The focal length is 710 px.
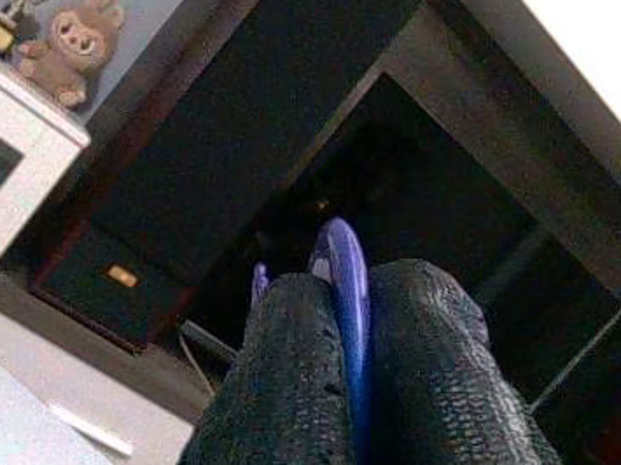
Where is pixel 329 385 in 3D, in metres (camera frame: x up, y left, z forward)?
(-0.014, -0.002, 0.067)

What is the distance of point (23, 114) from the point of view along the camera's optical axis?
1048 millimetres

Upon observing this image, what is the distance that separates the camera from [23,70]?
127.7 cm

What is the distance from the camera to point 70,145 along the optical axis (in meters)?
1.082

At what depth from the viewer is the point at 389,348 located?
0.073 m

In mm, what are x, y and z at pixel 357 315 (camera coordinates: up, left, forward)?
(-9, -5, 78)

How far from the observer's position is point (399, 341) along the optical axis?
0.073 meters

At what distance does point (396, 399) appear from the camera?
0.222 ft

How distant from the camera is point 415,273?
8.7cm

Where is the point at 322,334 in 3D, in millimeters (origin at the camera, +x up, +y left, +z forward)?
(-11, -1, 74)

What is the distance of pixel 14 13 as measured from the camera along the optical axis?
126.5cm

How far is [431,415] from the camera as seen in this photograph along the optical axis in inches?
2.52
